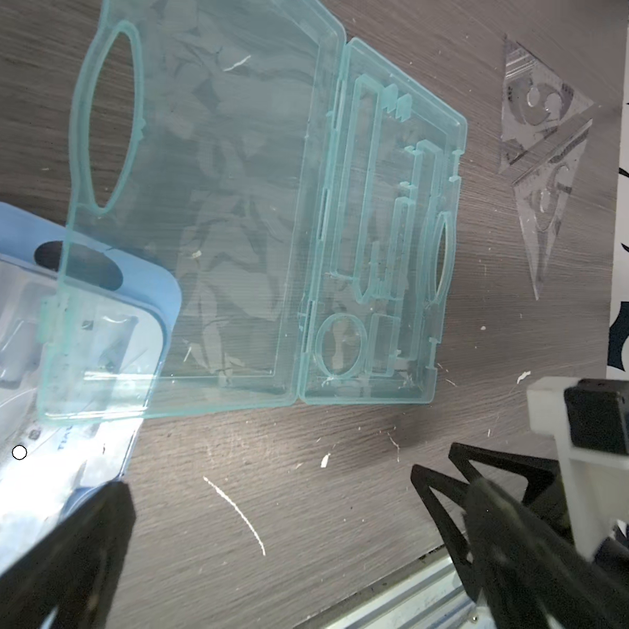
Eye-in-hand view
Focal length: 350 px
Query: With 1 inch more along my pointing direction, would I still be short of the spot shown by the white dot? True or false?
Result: true
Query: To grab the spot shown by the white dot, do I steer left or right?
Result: left
